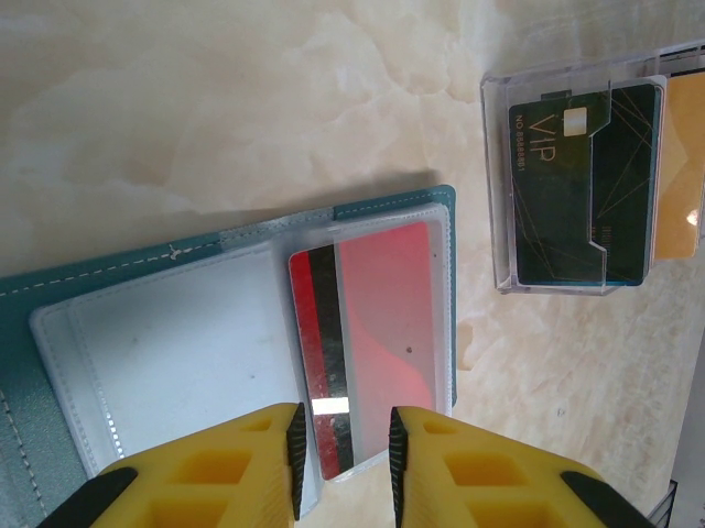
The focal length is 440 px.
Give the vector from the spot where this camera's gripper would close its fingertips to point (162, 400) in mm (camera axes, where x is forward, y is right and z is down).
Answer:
(18, -48, 0)

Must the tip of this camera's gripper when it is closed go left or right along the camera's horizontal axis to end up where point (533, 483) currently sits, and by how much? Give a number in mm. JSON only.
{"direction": "right", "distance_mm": 26}

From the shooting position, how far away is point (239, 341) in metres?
0.123

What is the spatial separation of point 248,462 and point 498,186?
182 mm

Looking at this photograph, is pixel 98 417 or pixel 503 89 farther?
pixel 503 89

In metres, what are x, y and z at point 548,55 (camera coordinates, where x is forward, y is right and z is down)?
(0.220, 0.104, -0.109)

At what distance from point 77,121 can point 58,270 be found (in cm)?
3.4

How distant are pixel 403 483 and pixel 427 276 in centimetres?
9.1

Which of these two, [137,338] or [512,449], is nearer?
[512,449]

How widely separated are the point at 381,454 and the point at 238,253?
3.95 inches

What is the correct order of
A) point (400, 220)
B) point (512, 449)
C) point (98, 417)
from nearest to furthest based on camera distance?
1. point (512, 449)
2. point (98, 417)
3. point (400, 220)

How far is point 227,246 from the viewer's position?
0.391 ft

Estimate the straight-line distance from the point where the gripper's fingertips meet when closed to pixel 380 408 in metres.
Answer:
0.070

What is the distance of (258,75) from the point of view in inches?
4.89

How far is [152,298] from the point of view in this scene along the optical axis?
4.18 inches

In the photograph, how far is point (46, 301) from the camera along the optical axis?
0.313ft

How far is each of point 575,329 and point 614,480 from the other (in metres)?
0.239

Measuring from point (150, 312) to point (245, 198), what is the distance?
0.140ft

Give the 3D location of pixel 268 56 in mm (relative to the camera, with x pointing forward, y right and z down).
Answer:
(125, -22, -61)

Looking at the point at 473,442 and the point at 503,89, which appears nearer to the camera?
the point at 473,442

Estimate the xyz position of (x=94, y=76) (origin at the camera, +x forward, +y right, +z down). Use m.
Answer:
(0.099, -0.058, -0.044)

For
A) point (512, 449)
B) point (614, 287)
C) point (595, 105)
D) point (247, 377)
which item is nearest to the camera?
point (512, 449)

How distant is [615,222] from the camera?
0.191m

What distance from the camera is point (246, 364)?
0.125 m

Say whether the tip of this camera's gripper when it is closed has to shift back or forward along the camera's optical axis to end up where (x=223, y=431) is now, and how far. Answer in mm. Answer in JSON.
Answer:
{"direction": "back", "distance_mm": 18}

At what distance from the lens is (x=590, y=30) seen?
24.5 cm

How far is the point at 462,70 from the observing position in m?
0.180
